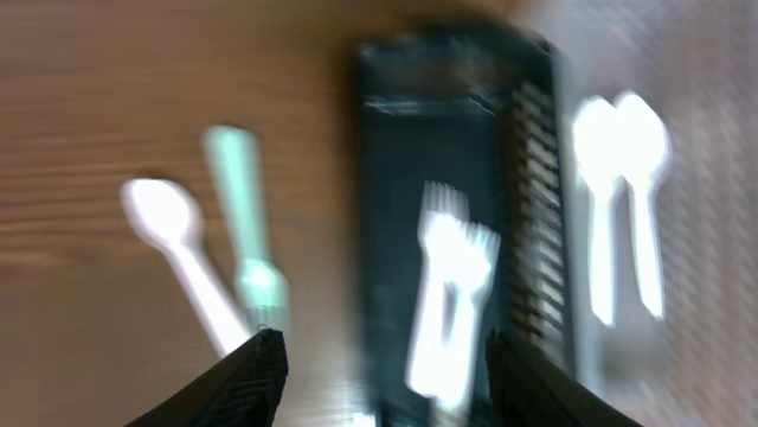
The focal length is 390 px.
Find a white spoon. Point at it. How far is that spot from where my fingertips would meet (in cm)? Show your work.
Where the fingertips would meet: pixel (376, 350), depth ≈ 9.5 cm
White spoon: pixel (643, 135), depth ≈ 31.8 cm
Forward = object depth - fingertip depth = 31.8 - 9.5 = 22.3 cm
Right of the fingertips ≈ 22.0 cm
Down from the fingertips ≈ -9.9 cm
Distance = sqrt(forward^2 + right^2 + down^2) = sqrt(22.3^2 + 22.0^2 + (-9.9)^2) = 32.9 cm
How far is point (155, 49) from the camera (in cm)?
29.0
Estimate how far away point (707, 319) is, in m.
0.319
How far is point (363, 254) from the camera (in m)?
0.298
